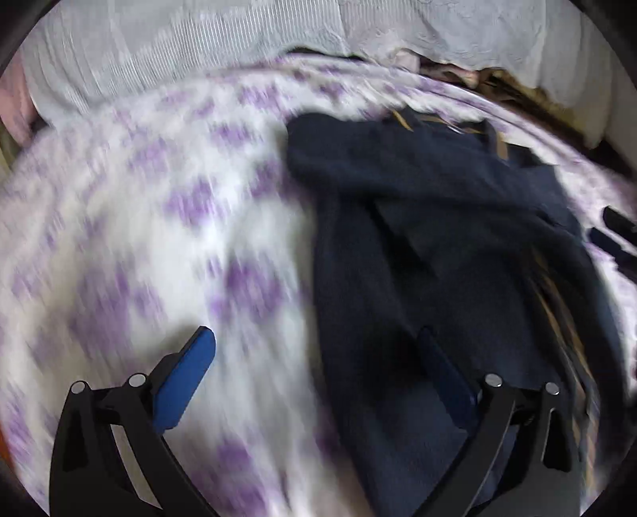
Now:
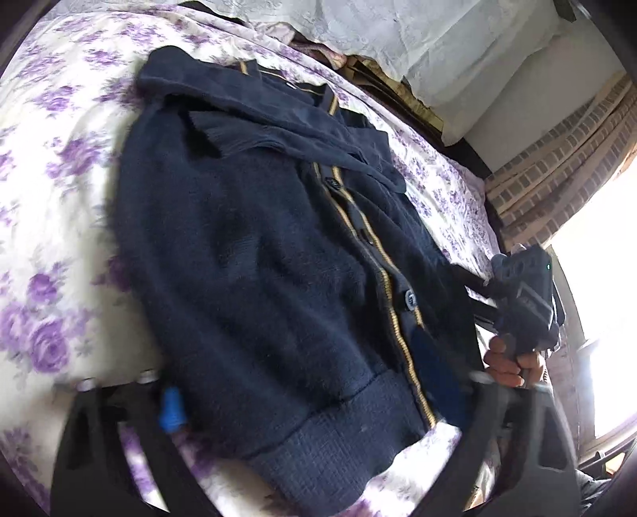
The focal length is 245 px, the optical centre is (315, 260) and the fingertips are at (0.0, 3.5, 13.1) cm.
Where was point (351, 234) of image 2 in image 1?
[559, 347]
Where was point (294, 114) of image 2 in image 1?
[480, 178]
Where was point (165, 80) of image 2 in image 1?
[327, 163]
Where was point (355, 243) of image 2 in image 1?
[562, 358]
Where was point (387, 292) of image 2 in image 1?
[579, 408]
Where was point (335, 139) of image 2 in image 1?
[522, 200]
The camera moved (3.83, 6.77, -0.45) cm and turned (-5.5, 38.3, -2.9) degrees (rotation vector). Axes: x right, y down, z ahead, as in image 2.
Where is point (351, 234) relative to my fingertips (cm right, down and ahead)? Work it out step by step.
Match in image 1: (559, 347)
Lens distortion: too large to triangulate
Depth by eye ≈ 17.7 cm
Right of the camera = (x − centre x) × depth ÷ focal length = (351 − 315) × 17.7 ÷ 245 = 2.6 cm
Down from the camera = (y − centre y) × depth ÷ focal length = (234 − 260) × 17.7 ÷ 245 = -1.9 cm
Offset = (right, down, depth) − fingertips = (2.6, -1.9, 17.7) − (0.0, 3.5, 13.1) = (2.6, -5.4, 4.6) cm
If I closed now, would that point be between the fingertips? no
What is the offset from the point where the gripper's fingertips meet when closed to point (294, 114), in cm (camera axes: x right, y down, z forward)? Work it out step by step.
Match in image 1: (480, 178)
Lens distortion: too large to triangulate
Depth by eye ≈ 21.6 cm
Right of the camera ≈ -2.2 cm
Down from the camera ≈ -14.8 cm
Offset = (right, down, depth) − fingertips = (-2.2, -14.8, 21.6) − (0.0, 3.5, 13.1) = (-2.2, -18.3, 8.5) cm
If I closed now, would that point be between the fingertips? no
